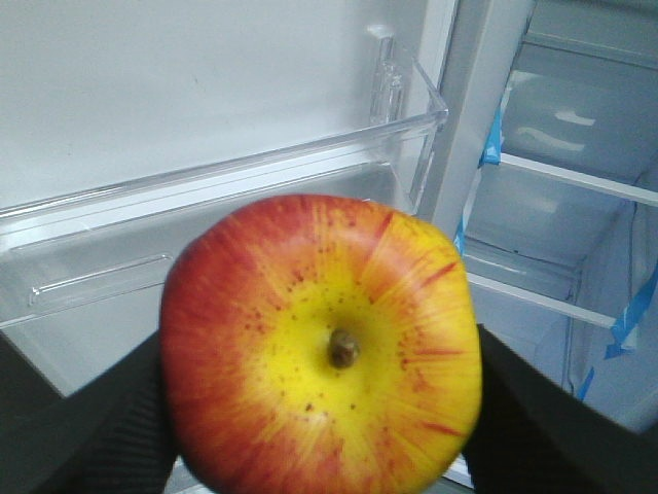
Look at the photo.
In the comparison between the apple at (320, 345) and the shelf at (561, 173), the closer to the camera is the apple.
